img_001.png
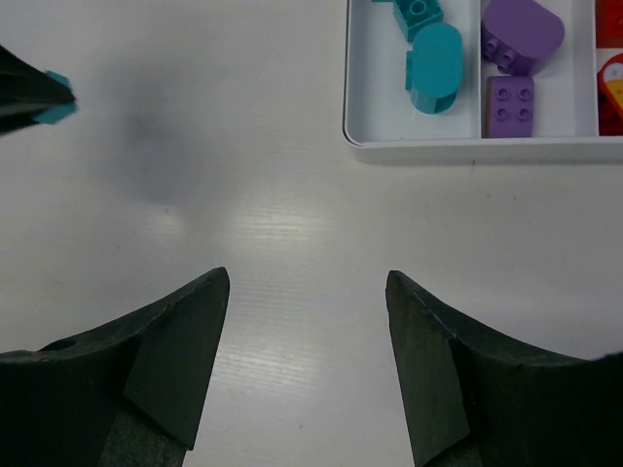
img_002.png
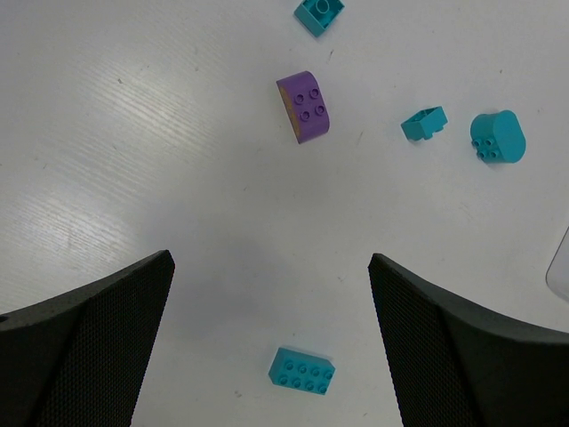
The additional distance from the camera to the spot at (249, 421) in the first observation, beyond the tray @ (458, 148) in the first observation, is 46mm.
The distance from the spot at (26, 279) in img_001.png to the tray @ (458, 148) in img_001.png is 441mm.
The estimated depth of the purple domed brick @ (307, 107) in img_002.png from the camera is 319mm.
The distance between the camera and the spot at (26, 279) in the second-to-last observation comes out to 397mm.
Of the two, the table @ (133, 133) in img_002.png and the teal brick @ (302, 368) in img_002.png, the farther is the teal brick.
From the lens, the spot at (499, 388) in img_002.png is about 60mm away.
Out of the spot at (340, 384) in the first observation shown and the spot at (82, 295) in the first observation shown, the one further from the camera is the spot at (82, 295) in the first observation shown.
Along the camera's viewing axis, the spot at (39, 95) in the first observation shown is 283mm out.
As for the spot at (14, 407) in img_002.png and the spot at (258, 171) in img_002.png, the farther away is the spot at (258, 171) in img_002.png.
